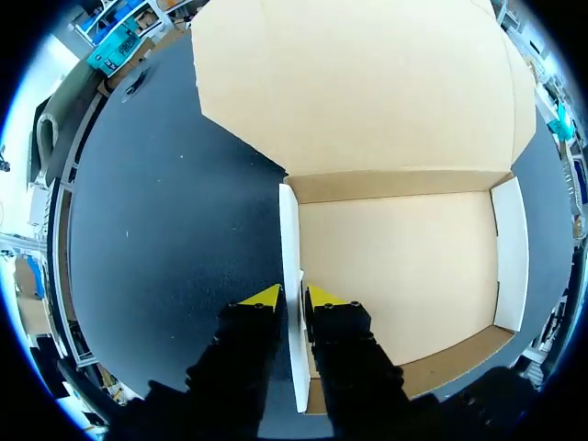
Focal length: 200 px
- In this photo, does the tray at column 395, row 266 lie less than 0.2 m from the point the shot was taken from? True or false?
- true
- From the camera, how far is pixel column 411, row 223?
- 0.113 m
- Given pixel column 255, row 252 and pixel column 411, row 176, return the one farther from the camera.
- pixel column 255, row 252
